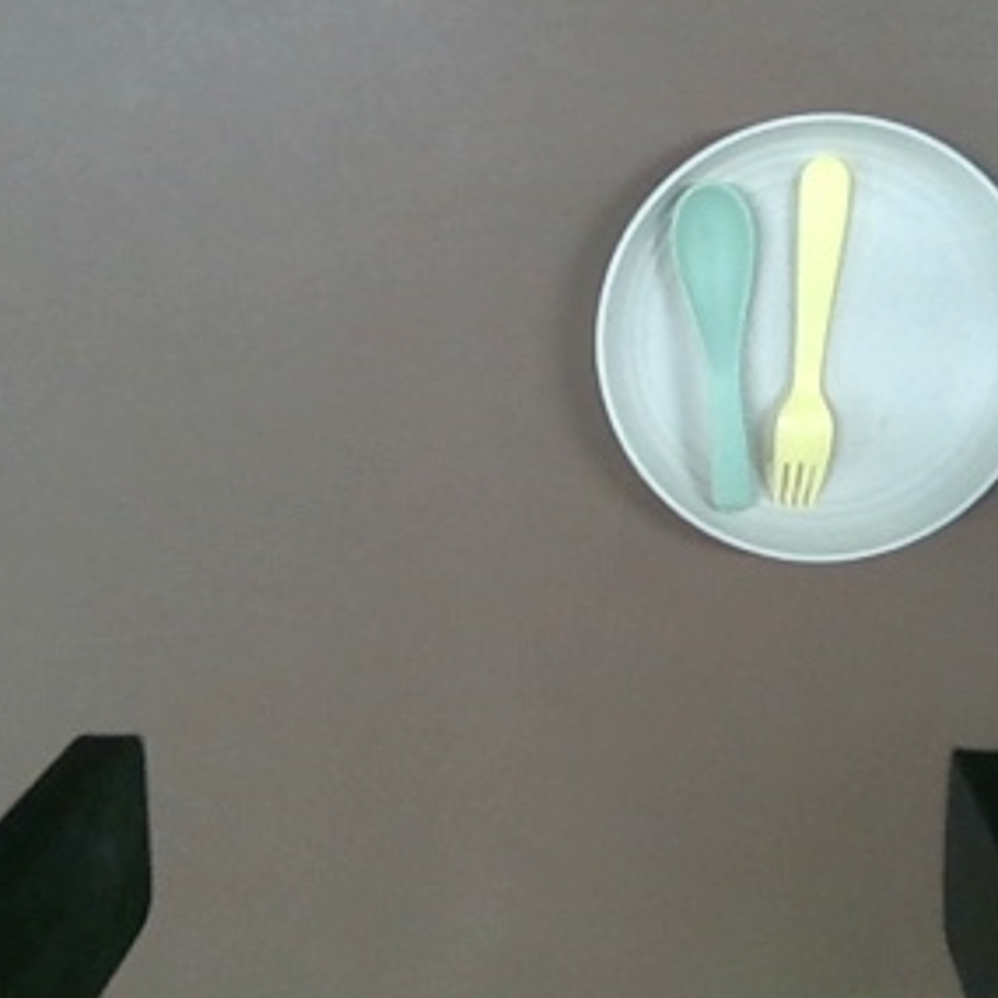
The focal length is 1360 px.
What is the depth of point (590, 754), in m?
0.644
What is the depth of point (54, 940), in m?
0.127
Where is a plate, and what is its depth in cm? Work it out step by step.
Location: (940, 351)
Endpoints: (822, 117), (822, 558)
Size in pixels = 558 − 117 = 441 px
True size ≈ 20.0 cm
Distance from the camera = focal length × true size ÷ size in pixels = 1360 × 20.0 ÷ 441 = 61.7 cm
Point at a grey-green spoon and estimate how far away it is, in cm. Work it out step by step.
Location: (712, 229)
Endpoints: (712, 187), (712, 506)
Size in pixels = 506 − 187 = 319 px
True size ≈ 14.5 cm
Distance from the camera = focal length × true size ÷ size in pixels = 1360 × 14.5 ÷ 319 = 61.8 cm
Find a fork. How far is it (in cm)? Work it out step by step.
Location: (821, 194)
Endpoints: (798, 506), (822, 161)
Size in pixels = √((822 − 798)² + (506 − 161)²) = 346 px
True size ≈ 15.7 cm
Distance from the camera = focal length × true size ÷ size in pixels = 1360 × 15.7 ÷ 346 = 61.7 cm
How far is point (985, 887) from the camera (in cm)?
13.3
